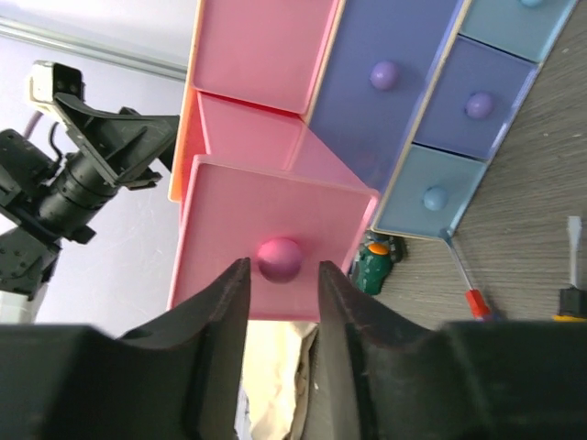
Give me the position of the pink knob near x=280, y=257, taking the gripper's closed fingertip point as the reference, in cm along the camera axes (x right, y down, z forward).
[-0.1, -0.4, -0.1]
